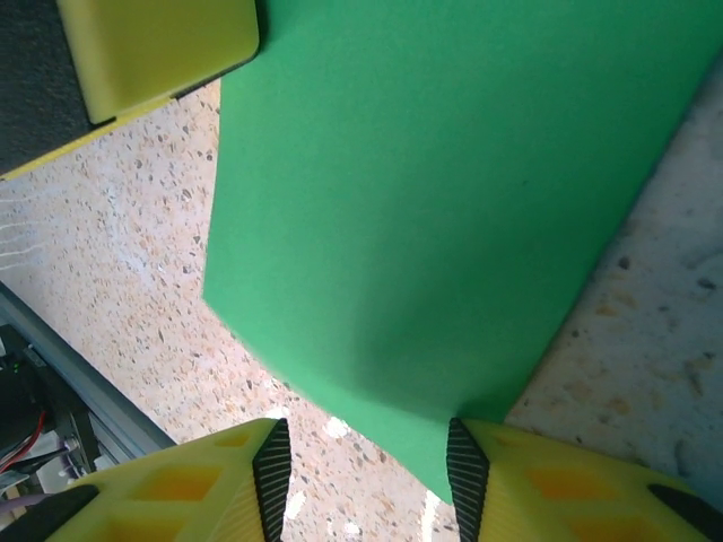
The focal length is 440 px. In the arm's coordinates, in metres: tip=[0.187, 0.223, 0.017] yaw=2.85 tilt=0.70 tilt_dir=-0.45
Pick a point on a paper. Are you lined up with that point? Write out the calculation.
Paper: at (452, 192)
Spot straight below the gripper: (404, 410)
Gap right in the image ≈ 0.009 m
Gap up in the image ≈ 0.052 m
Image right, in the arm's axes = (cos(yaw), sin(yaw)) = (cos(2.85), sin(2.85)) = (-0.958, 0.287)
Image up, in the arm's axes = (-sin(yaw), cos(yaw)) = (-0.287, -0.958)
Move = gap right × image right + gap up × image up = 0.009 × (-0.958, 0.287) + 0.052 × (-0.287, -0.958) = (-0.024, -0.047) m
New position = tip + move = (0.187, 0.223) + (-0.024, -0.047) = (0.163, 0.176) m
Length of the move = √((-0.024)² + (-0.047)²) = 0.053 m
Lined up (within 0.02 m)? 0.053 ≥ 0.02, so no
